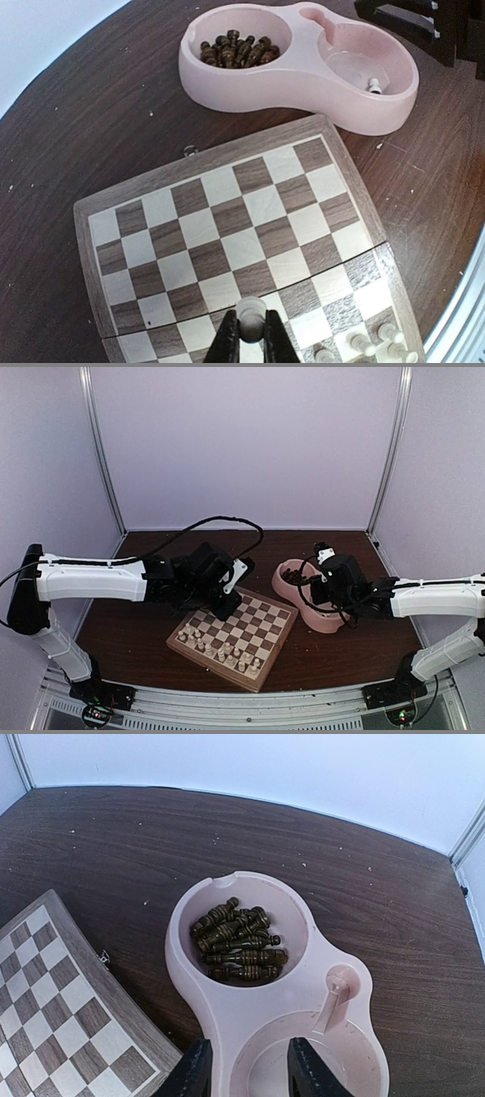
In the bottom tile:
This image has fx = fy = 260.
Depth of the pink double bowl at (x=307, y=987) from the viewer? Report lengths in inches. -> 8.0 inches
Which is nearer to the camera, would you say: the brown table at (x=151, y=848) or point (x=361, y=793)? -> The brown table at (x=151, y=848)
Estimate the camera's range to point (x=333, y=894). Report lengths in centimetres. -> 33.6 centimetres
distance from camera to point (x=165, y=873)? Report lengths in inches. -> 13.2 inches
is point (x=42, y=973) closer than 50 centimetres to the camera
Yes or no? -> Yes
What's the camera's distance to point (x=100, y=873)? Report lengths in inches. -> 12.9 inches
